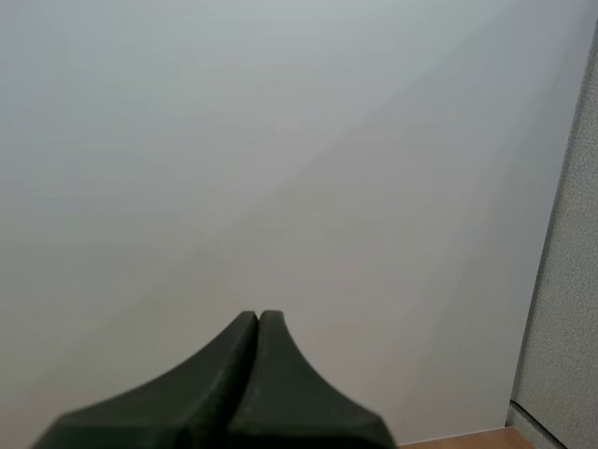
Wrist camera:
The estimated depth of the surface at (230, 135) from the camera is 36.0 cm.
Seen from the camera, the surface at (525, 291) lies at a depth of 47.8 cm.
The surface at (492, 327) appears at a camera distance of 48.8 cm.
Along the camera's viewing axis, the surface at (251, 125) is 36.1 cm out.
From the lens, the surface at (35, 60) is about 31.3 cm away.
